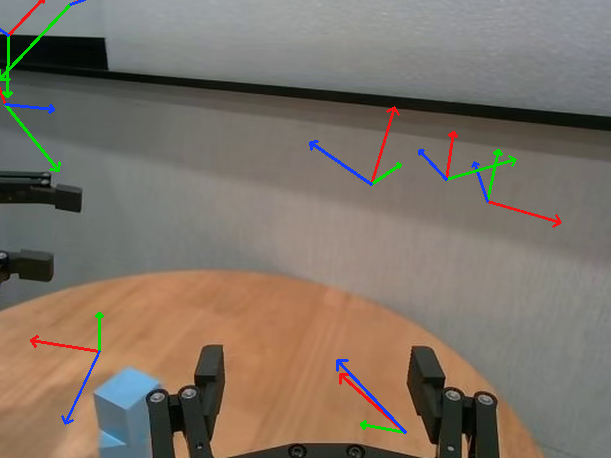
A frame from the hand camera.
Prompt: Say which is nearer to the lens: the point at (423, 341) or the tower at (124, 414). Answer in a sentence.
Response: Between the point at (423, 341) and the tower at (124, 414), the one more in the foreground is the tower at (124, 414).

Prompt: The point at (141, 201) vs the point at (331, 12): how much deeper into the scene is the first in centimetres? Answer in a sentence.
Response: From the camera, the point at (141, 201) is more distant than the point at (331, 12) by 27.1 cm.

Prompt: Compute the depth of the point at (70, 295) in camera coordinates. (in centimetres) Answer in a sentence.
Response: The distance from the camera to the point at (70, 295) is 54.9 cm.

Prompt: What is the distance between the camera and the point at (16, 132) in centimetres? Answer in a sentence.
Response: By my estimate, the point at (16, 132) is 86.6 cm from the camera.

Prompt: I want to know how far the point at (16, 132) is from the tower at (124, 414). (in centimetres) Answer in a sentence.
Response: The distance of the point at (16, 132) from the tower at (124, 414) is about 81.4 cm.

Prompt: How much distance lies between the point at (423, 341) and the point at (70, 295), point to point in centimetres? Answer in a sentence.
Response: The estimated distance from the point at (70, 295) to the point at (423, 341) is 42.6 cm.

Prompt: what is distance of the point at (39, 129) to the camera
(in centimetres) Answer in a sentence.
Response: The point at (39, 129) appears at a camera distance of 82.5 cm.

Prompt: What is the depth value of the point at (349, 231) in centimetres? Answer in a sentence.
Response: The z-distance from the camera to the point at (349, 231) is 56.1 cm.

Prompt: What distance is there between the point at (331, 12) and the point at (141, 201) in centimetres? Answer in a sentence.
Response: The real-world distance between the point at (331, 12) and the point at (141, 201) is approximately 44.0 cm.

